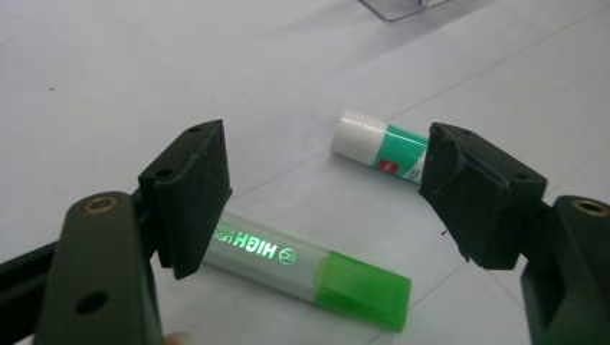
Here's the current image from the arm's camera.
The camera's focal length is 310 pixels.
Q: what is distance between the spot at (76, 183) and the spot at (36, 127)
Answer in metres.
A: about 0.050 metres
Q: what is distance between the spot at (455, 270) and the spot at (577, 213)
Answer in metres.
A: about 0.096 metres
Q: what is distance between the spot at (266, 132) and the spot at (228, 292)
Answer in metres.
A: about 0.094 metres
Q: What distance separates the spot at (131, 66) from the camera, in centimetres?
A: about 21.0 centimetres
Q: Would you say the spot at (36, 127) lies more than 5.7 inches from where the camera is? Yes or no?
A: yes
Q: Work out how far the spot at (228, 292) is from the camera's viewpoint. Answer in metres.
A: about 0.142 metres
